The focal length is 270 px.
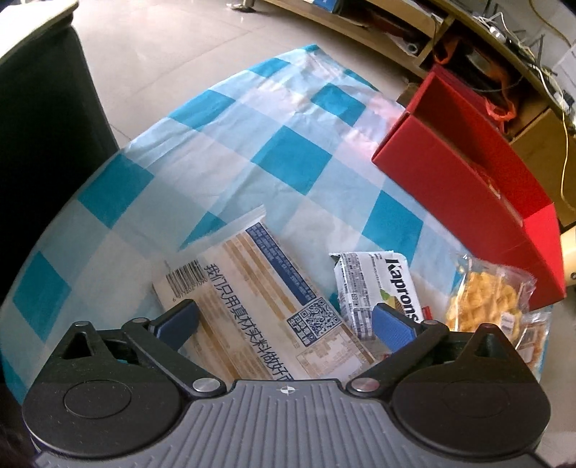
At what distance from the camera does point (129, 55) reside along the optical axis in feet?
1.982

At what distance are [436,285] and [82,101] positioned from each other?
355 millimetres

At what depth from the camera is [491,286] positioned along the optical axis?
0.162 metres

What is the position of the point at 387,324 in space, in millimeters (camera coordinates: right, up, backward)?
(50, -40, -123)

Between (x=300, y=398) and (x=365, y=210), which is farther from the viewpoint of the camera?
(x=365, y=210)

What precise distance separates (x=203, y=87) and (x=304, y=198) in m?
0.576

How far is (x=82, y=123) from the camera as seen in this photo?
0.168m

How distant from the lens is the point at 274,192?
21.3cm

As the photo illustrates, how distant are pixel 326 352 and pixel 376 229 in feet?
0.408

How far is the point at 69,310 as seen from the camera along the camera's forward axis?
0.498 ft

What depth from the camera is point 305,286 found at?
0.526 feet

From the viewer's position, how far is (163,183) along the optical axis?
19.5 centimetres

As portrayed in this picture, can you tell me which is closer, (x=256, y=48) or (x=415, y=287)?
(x=415, y=287)

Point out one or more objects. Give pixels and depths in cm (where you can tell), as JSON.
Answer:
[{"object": "open red box", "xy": [468, 162]}, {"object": "cream packet", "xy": [252, 284], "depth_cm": 15.8}, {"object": "waffle bag", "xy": [482, 299], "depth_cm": 16.1}]

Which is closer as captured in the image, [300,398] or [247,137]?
[300,398]

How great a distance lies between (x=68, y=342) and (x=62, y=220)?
0.543ft

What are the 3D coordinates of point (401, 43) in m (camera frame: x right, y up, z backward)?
(0.405, 0.712, -0.697)

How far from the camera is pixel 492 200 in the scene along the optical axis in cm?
18.7
